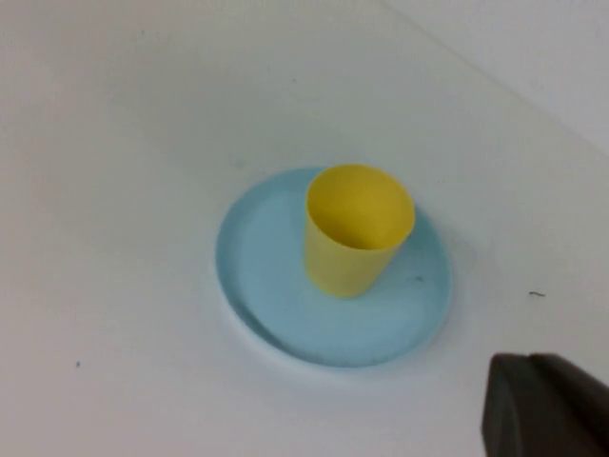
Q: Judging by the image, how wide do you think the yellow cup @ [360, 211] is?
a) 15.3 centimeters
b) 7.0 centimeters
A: b)
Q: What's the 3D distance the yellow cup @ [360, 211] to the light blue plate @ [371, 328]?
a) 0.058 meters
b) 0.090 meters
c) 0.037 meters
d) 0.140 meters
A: b)
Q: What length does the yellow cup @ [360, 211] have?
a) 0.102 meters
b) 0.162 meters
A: a)
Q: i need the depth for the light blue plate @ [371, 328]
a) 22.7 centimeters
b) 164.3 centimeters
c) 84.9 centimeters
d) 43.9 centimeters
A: d)
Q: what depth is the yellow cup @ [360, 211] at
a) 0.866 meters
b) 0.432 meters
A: b)
